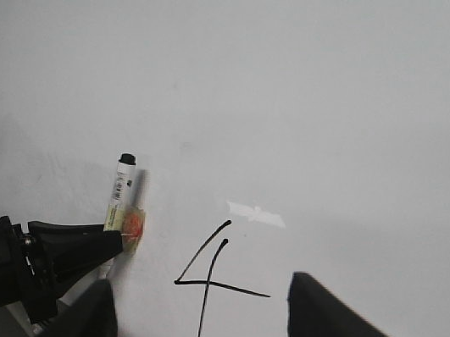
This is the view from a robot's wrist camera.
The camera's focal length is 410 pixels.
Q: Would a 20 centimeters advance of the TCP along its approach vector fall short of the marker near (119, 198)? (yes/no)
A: yes
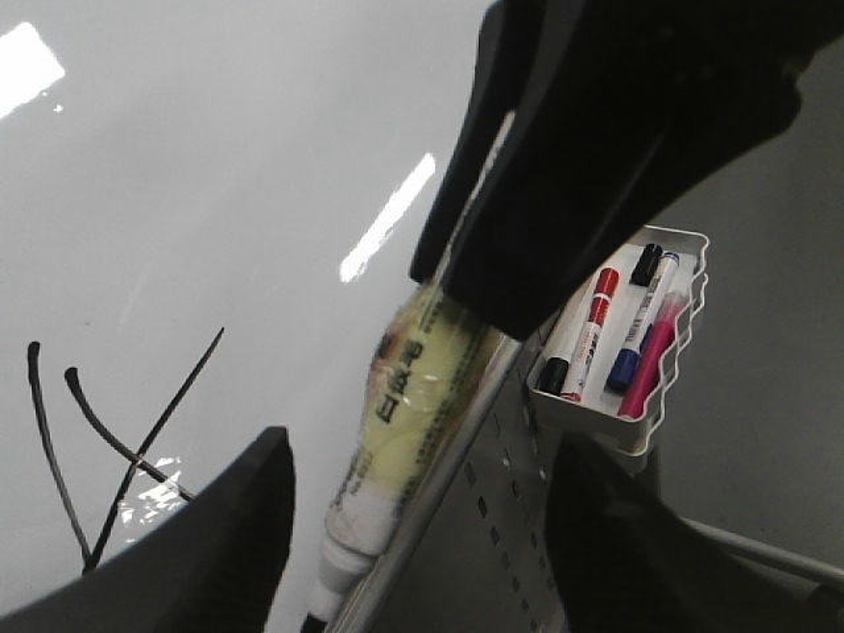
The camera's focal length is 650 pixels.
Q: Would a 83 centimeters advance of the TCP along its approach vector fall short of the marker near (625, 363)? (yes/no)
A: no
